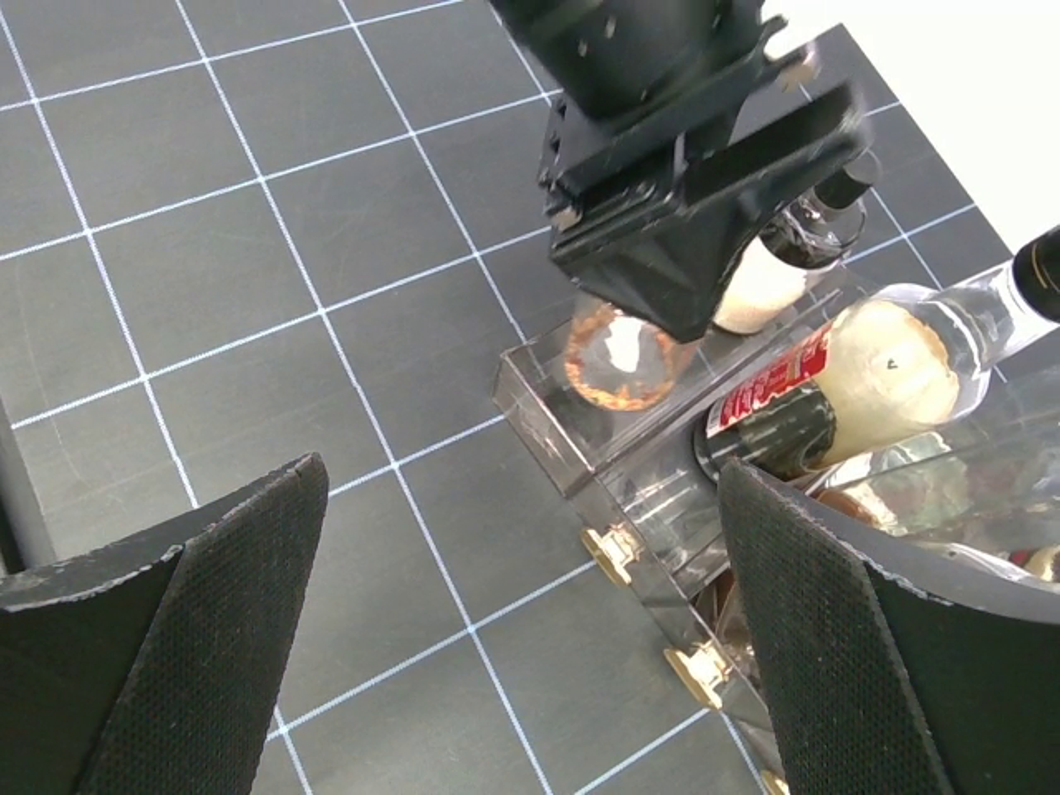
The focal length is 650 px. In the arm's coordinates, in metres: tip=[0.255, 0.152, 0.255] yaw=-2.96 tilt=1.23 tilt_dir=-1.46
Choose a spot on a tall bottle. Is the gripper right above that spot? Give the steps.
Tall bottle: pixel (900, 365)
Going straight down, the gripper lands at: (446, 571)
Offset right in the picture ≈ 0.168 m
Offset up in the picture ≈ 0.069 m
Picture right, in the arm's axes = (cos(yaw), sin(yaw)) = (cos(-2.96), sin(-2.96)) = (-0.984, -0.181)
Picture up, in the arm's axes = (-sin(yaw), cos(yaw)) = (0.181, -0.984)
Move = offset right × picture right + offset up × picture up = 0.168 × (-0.984, -0.181) + 0.069 × (0.181, -0.984) = (-0.153, -0.098) m
New position = tip + move = (0.255, 0.152) + (-0.153, -0.098) = (0.102, 0.054) m
Length of the move = √((-0.153)² + (-0.098)²) = 0.182 m
Lined up (within 0.02 m)? 0.182 ≥ 0.02, so no
